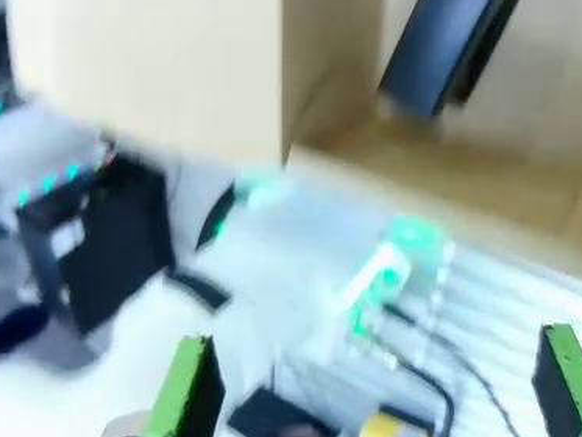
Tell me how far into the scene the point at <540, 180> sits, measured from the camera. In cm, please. Roughly 24.4 cm.
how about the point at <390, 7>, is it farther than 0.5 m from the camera Nope.
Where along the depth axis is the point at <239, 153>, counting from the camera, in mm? Roughly 254 mm.
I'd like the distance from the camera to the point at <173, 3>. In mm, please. Roughly 233 mm.
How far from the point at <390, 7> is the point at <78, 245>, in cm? Roughly 163.7 cm.
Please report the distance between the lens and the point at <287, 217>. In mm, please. Roughly 482 mm.
